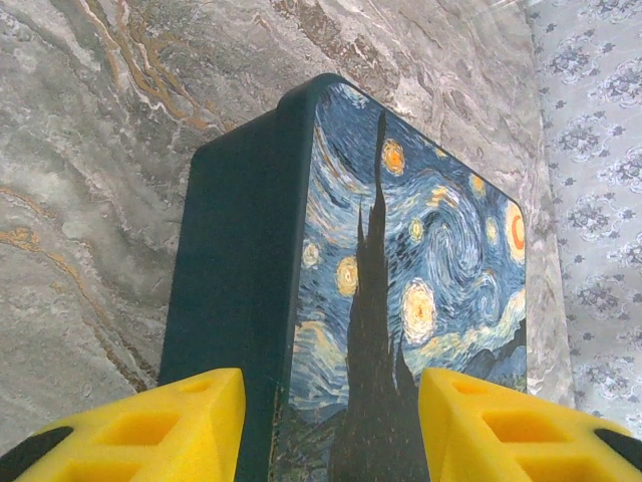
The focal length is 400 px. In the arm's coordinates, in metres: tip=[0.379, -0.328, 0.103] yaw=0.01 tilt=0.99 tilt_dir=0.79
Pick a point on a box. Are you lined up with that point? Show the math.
Box: at (348, 260)
Spot straight below the gripper: (307, 385)
Offset right in the picture ≈ 0.015 m
Offset up in the picture ≈ 0.033 m
Picture right, in the arm's axes = (cos(yaw), sin(yaw)) = (cos(0.01), sin(0.01)) = (1.000, 0.010)
Picture up, in the arm's axes = (-sin(yaw), cos(yaw)) = (-0.010, 1.000)
Move = offset right × picture right + offset up × picture up = 0.015 × (1.000, 0.010) + 0.033 × (-0.010, 1.000) = (0.015, 0.033) m
New position = tip + move = (0.379, -0.328) + (0.015, 0.033) = (0.394, -0.295) m
Distance to move = √(0.015² + 0.033²) = 0.036 m
Lined up (within 0.02 m)? 0.036 ≥ 0.02, so no
